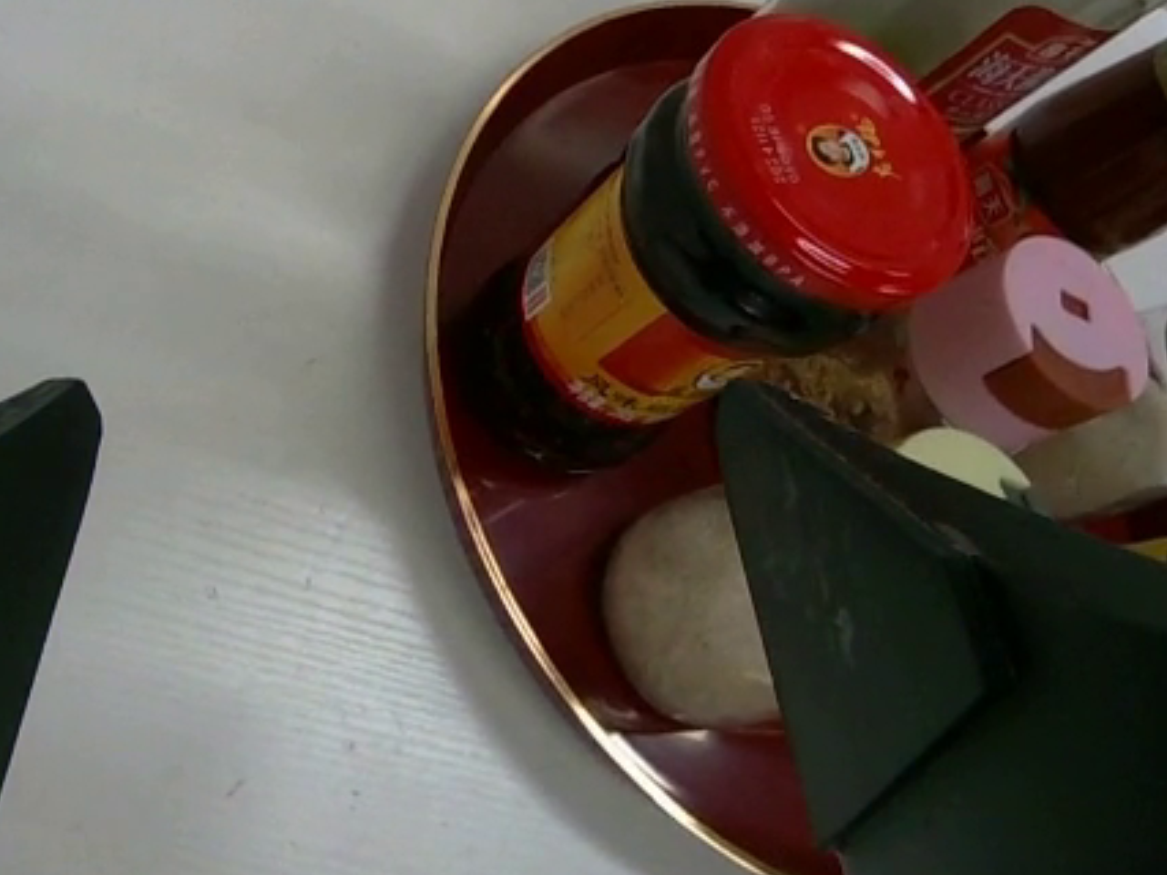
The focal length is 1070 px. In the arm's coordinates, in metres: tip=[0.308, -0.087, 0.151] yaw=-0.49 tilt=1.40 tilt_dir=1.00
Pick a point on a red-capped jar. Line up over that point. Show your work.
Red-capped jar: pixel (788, 200)
Spot straight below the gripper: (194, 606)
Offset right in the image ≈ 0.078 m
Offset up in the image ≈ 0.054 m
Image right, in the arm's axes = (cos(yaw), sin(yaw)) = (cos(-0.49), sin(-0.49)) = (0.882, -0.471)
Image up, in the arm's axes = (-sin(yaw), cos(yaw)) = (0.471, 0.882)
Move = offset right * image right + offset up * image up = 0.078 * (0.882, -0.471) + 0.054 * (0.471, 0.882) = (0.094, 0.011) m
Target = tip + move = (0.308, -0.087) + (0.094, 0.011) = (0.402, -0.076) m
Distance to move = sqrt(0.094^2 + 0.011^2) = 0.095 m
Lined up before moving (within 0.02 m)? 0.095 >= 0.02, so no
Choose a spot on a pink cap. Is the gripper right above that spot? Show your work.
Pink cap: pixel (1031, 345)
Spot straight below the gripper: (194, 606)
Offset right in the image ≈ 0.169 m
Offset up in the image ≈ 0.051 m
Image right, in the arm's axes = (cos(yaw), sin(yaw)) = (cos(-0.49), sin(-0.49)) = (0.882, -0.471)
Image up, in the arm's axes = (-sin(yaw), cos(yaw)) = (0.471, 0.882)
Move = offset right * image right + offset up * image up = 0.169 * (0.882, -0.471) + 0.051 * (0.471, 0.882) = (0.173, -0.035) m
Target = tip + move = (0.308, -0.087) + (0.173, -0.035) = (0.481, -0.122) m
Distance to move = sqrt(0.173^2 + (-0.035)^2) = 0.177 m
Lined up (within 0.02 m)? 0.177 >= 0.02, so no
